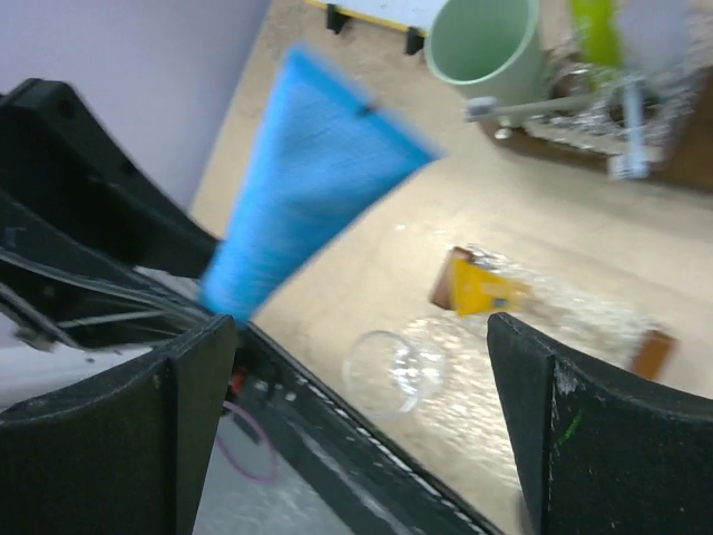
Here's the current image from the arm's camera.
camera-to-surface at column 184, row 421 distance: 10.6 centimetres.
farther of the surface at column 495, row 172 and the surface at column 286, row 231: The surface at column 495, row 172.
the surface at column 375, row 420 z distance from camera: 52.7 centimetres.
